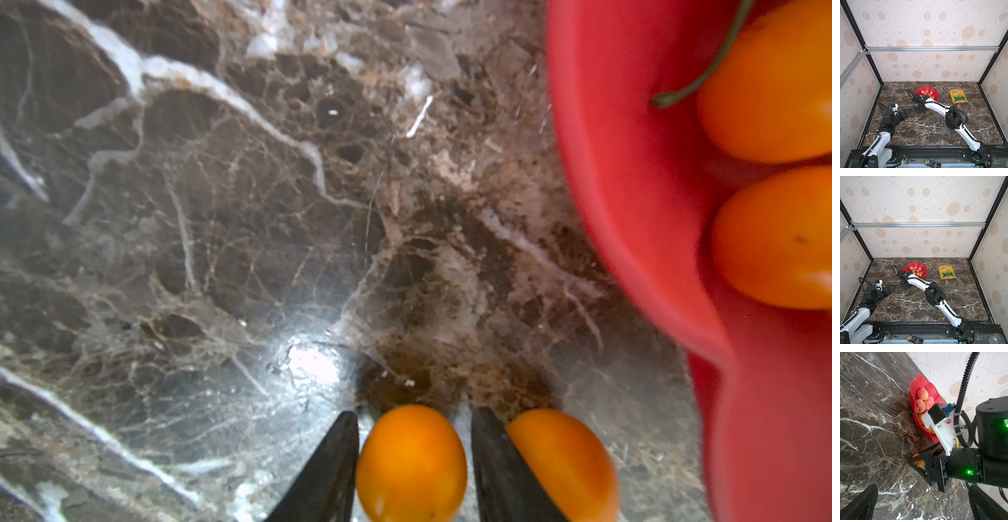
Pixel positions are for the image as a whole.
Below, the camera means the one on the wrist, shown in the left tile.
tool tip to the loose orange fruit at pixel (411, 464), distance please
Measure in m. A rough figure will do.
0.02 meters
